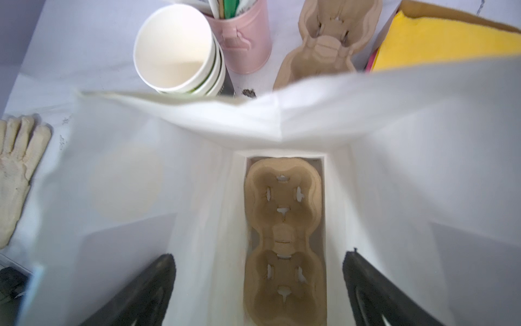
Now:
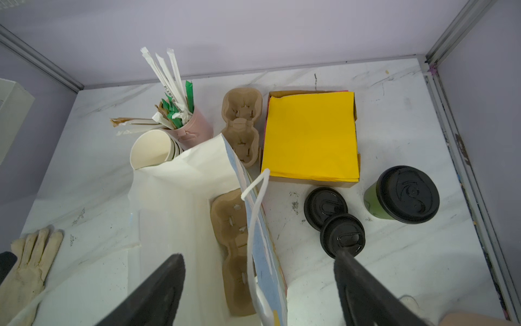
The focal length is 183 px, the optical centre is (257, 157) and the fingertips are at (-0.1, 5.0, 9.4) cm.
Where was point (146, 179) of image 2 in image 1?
[144, 122]
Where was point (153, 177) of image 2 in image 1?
[162, 121]
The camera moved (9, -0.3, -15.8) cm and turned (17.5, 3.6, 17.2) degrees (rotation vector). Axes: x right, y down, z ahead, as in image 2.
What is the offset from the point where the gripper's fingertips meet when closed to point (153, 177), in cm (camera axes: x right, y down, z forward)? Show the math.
Match in image 1: (162, 121)
Lens distortion: small, but non-square pixels can throw off triangulation
Estimated depth ≈ 23.8 cm
Right of the camera ≈ -13.4 cm
Down from the camera ≈ 2.4 cm
From the fingertips = (right, down, depth) − fingertips = (-13.4, 2.4, 23.8) − (-0.1, 5.0, 9.4) = (-13.3, -2.6, 14.4) cm
Would the fingertips close on that exact spot? no
